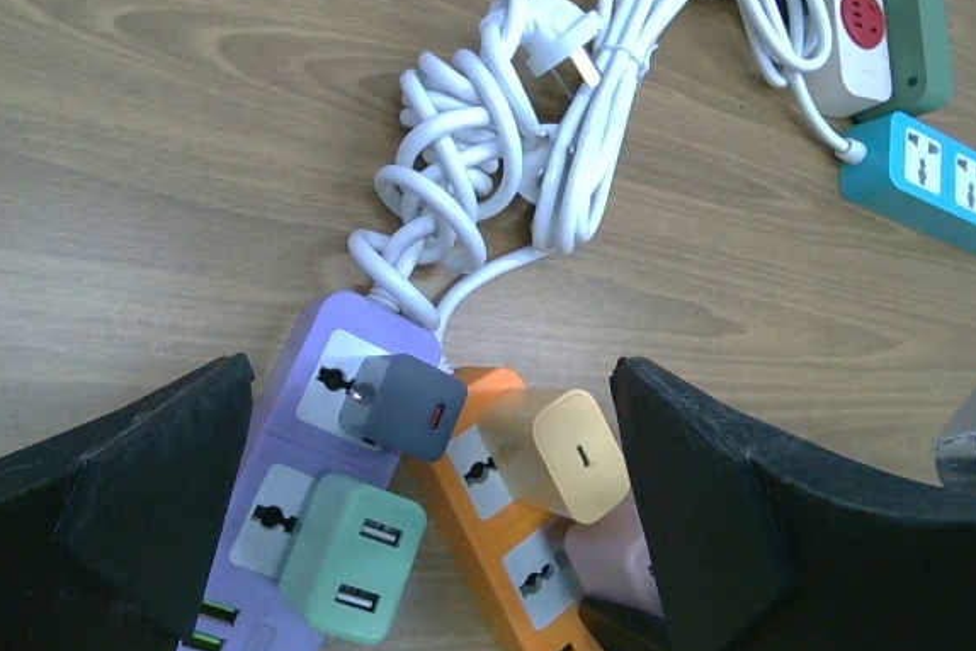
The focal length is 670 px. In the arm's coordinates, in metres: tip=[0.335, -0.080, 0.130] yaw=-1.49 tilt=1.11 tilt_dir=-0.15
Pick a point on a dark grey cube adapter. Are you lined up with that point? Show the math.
Dark grey cube adapter: at (412, 403)
Going straight down, the gripper lands at: (355, 381)
Error right in the image ≈ 0.014 m
Error up in the image ≈ -0.007 m
Image right, in the arm's axes = (cos(yaw), sin(yaw)) = (cos(-1.49), sin(-1.49)) = (0.081, -0.997)
Image up, in the arm's axes = (-sin(yaw), cos(yaw)) = (0.997, 0.081)
Move = error right × image right + error up × image up = 0.014 × (0.081, -0.997) + (-0.007) × (0.997, 0.081) = (-0.006, -0.015) m
Goal = tip + move = (0.335, -0.080) + (-0.006, -0.015) = (0.329, -0.095) m
Length of the move = √((-0.006)² + (-0.015)²) = 0.016 m
Lined up (within 0.02 m)? 0.016 < 0.02, so yes
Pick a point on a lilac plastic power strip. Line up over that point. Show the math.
Lilac plastic power strip: at (303, 388)
Going straight down, the gripper lands at: (355, 381)
Error right in the image ≈ -0.014 m
Error up in the image ≈ -0.002 m
Image right, in the arm's axes = (cos(yaw), sin(yaw)) = (cos(-1.49), sin(-1.49)) = (0.081, -0.997)
Image up, in the arm's axes = (-sin(yaw), cos(yaw)) = (0.997, 0.081)
Move = error right × image right + error up × image up = -0.014 × (0.081, -0.997) + (-0.002) × (0.997, 0.081) = (-0.003, 0.014) m
Goal = tip + move = (0.335, -0.080) + (-0.003, 0.014) = (0.332, -0.066) m
Length of the move = √((-0.003)² + 0.014²) = 0.014 m
Lined up already (within 0.02 m)? 0.014 < 0.02, so yes
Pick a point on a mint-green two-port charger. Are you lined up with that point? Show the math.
Mint-green two-port charger: at (349, 563)
Going straight down, the gripper lands at: (355, 381)
Error right in the image ≈ -0.003 m
Error up in the image ≈ -0.052 m
Image right, in the arm's axes = (cos(yaw), sin(yaw)) = (cos(-1.49), sin(-1.49)) = (0.081, -0.997)
Image up, in the arm's axes = (-sin(yaw), cos(yaw)) = (0.997, 0.081)
Move = error right × image right + error up × image up = -0.003 × (0.081, -0.997) + (-0.052) × (0.997, 0.081) = (-0.052, -0.001) m
Goal = tip + move = (0.335, -0.080) + (-0.052, -0.001) = (0.283, -0.081) m
Length of the move = √((-0.052)² + (-0.001)²) = 0.052 m
Lined up (within 0.02 m)? 0.052 ≥ 0.02, so no
